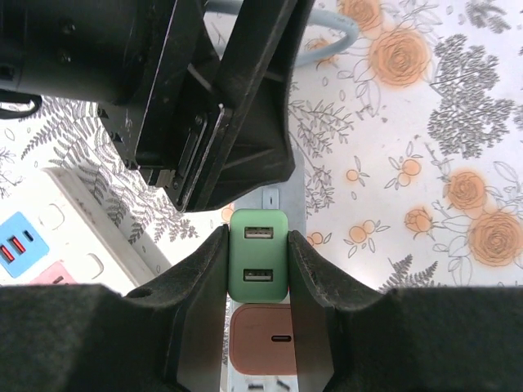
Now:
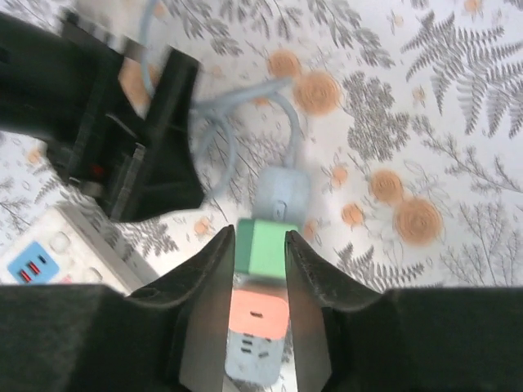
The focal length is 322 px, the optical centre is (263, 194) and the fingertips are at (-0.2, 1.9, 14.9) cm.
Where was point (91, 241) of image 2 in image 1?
[90, 219]
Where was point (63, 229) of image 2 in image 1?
[56, 200]
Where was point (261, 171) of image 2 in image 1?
[313, 152]
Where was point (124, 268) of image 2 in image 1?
[130, 253]
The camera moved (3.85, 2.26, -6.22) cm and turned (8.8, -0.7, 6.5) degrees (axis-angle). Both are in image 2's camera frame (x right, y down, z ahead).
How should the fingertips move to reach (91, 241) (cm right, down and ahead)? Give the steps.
In image 1: (90, 219)
Lens distortion: small
With the camera's turn undone = (90, 219) rotated by (-8.8, 0.7, -6.5) degrees = (97, 289)
Disparity in y = 289 - 241 = 48 px
Pixels from centre = 289 - 194 = 95 px
Depth = (focal length * move down - pixels from centre * move ahead) / disparity = (322 * 2.26 - 95 * (-6.22)) / 48 = (727.72 - (-590.9)) / 48 = 1318.62 / 48 = 27.5 cm
Right of the camera = (x - centre x) * depth / focal length = (91 - 263) * 27.5 / 322 = -14.7 cm
Down from the camera = (y - centre y) * depth / focal length = (241 - 194) * 27.5 / 322 = 4.0 cm
From the fingertips = (right, down, depth) - fingertips = (-14.7, 4.0, 27.5) - (-0.2, 1.9, 14.9) = (-14.5, 2.1, 12.6) cm
Would the fingertips close on that exact spot? no
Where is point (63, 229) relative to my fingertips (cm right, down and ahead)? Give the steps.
In image 1: (56, 200)
Lens distortion: small
With the camera's turn undone = (56, 200) rotated by (-8.8, 0.7, -6.5) degrees = (62, 273)
Disparity in y = 273 - 229 = 44 px
Pixels from centre = 273 - 194 = 79 px
Depth = (focal length * move down - pixels from centre * move ahead) / disparity = (322 * 2.26 - 79 * (-6.22)) / 44 = (727.72 - (-491.38)) / 44 = 1219.1 / 44 = 27.7 cm
Right of the camera ≈ -17.4 cm
Down from the camera ≈ 3.0 cm
From the fingertips = (right, down, depth) - fingertips = (-17.4, 3.0, 27.7) - (-0.2, 1.9, 14.9) = (-17.2, 1.1, 12.8) cm
Would the fingertips close on that exact spot? no
